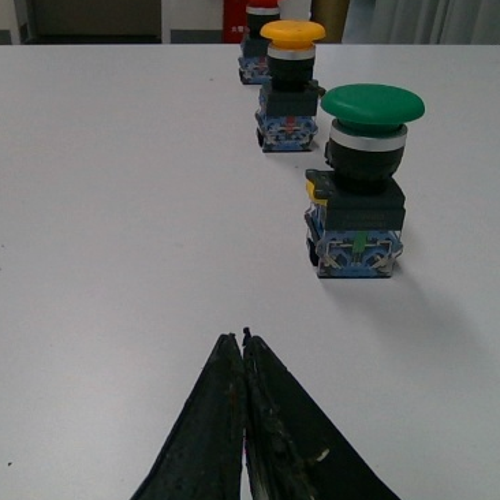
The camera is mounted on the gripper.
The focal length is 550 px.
To line the gripper up with the yellow button at [291, 88], it needs to move 2.3 inches to the right.
The Euclidean distance from the gripper fingertips to the green-capped switch at [364, 182] is 5.5 inches.
Along the tool axis, the yellow button at [291, 88] sits beyond the tool tip by 10.2 inches.
